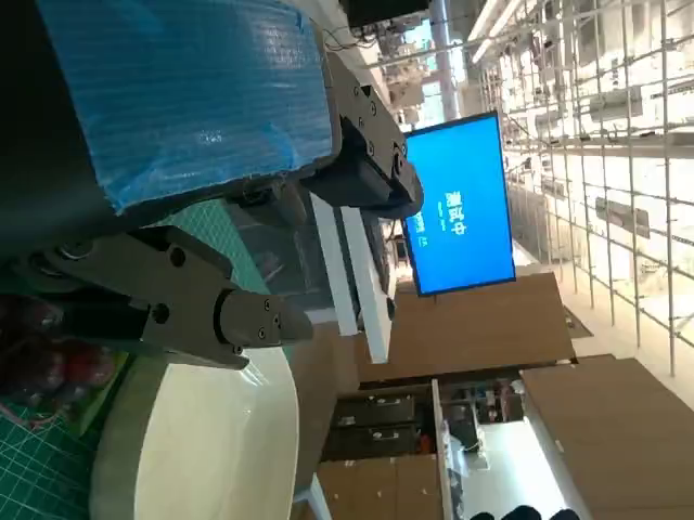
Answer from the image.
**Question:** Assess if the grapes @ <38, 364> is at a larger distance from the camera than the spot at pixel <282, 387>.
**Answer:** No

